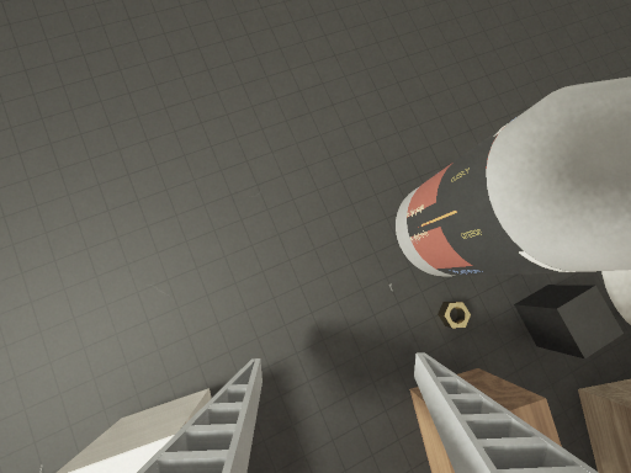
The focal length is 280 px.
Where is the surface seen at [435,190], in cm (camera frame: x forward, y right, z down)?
(11.8, 5.1, -2.0)

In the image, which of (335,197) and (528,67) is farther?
(528,67)

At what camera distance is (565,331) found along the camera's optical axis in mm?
134

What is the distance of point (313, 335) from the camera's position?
0.143 metres

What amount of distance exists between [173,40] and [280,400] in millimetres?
207

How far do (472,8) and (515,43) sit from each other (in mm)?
38

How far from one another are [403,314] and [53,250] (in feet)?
0.591

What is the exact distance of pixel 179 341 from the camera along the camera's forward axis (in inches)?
5.36

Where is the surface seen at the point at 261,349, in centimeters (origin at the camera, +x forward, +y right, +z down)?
(14.0, -2.7, 5.7)

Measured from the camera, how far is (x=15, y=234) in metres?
0.136

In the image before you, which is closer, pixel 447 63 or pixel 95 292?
pixel 95 292

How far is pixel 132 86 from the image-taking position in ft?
0.506

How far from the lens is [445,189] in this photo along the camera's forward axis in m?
0.110

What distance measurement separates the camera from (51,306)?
0.133 m

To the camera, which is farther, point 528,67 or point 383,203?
point 528,67

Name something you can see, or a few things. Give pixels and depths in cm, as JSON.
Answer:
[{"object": "nut", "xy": [460, 314], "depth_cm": 15.1}, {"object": "bottle", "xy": [533, 192], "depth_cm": 7.2}, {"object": "block", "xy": [568, 319], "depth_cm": 13.3}]

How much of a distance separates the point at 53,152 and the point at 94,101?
0.112 ft

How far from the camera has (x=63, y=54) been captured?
6.03 inches
